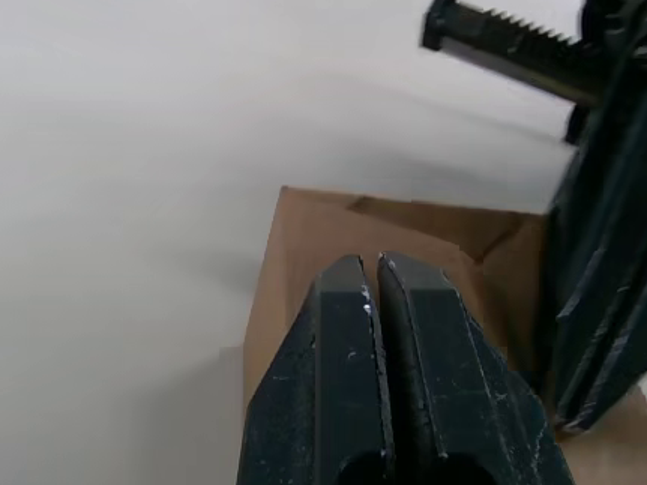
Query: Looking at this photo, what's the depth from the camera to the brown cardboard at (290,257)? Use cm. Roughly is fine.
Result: Roughly 11 centimetres.
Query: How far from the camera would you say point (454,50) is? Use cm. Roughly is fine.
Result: Roughly 15 centimetres.
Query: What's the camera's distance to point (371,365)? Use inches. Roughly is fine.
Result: Roughly 3 inches.
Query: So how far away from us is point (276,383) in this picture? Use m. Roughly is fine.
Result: Roughly 0.07 metres.
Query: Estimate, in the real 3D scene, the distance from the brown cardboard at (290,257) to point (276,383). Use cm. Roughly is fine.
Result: Roughly 4 centimetres.
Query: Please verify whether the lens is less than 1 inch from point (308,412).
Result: Nope.
